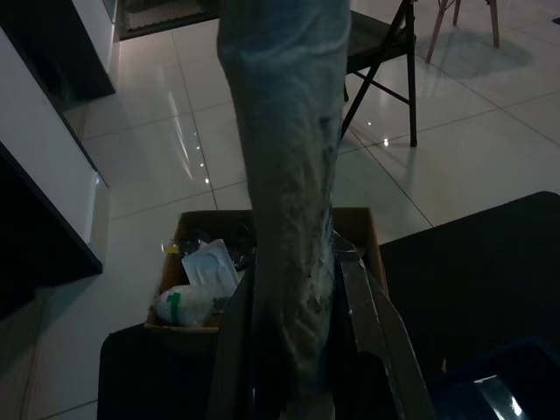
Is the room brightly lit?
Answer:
No, the room is quite dim.
Looking at this photo, what's the depth of point <27, 78>? Give it in cm. Digits only.
Answer:
84.4
How much depth separates the box at <360, 229> from point <122, 247>? Give it in cm. Digits only.
Answer:
19.3
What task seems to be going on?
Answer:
The gripper seems to be holding or moving a long greyish object near an open box of items.
how far is it the box at <360, 229> to point <385, 45>
Give it in cm. Digits only.
Answer:
46.2
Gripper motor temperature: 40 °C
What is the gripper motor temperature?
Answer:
The gripper motor temperature is 40 °C.
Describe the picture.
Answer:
A dim room with a shiny tiled floor and a dark folding chair is seen from above, with a long greyish object in the foreground in front of an open box of assorted items on a dark surface.
From where this photo was taken, how far away is point <372, 318>? Give it in cm. Digits only.
Answer:
6.7
